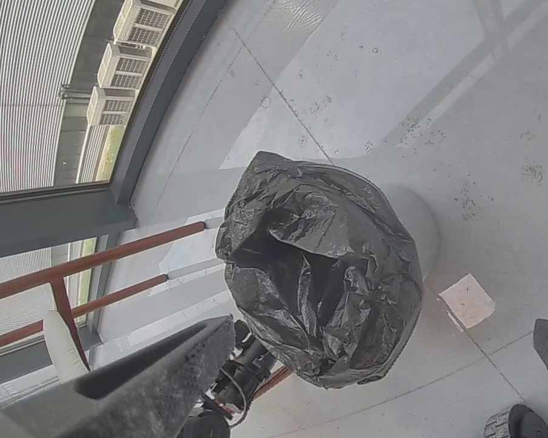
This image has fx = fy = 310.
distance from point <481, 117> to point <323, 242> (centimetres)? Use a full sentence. The direct distance between point <481, 117> and point <323, 242> works out to 30.2 cm.
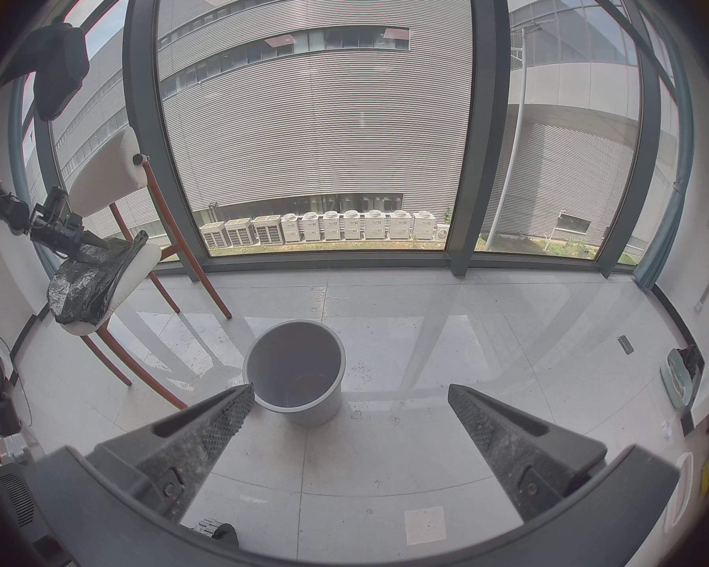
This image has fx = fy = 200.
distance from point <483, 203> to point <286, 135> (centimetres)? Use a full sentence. The direct distance between point <483, 203> and point <286, 135> works out to 85.3 cm.
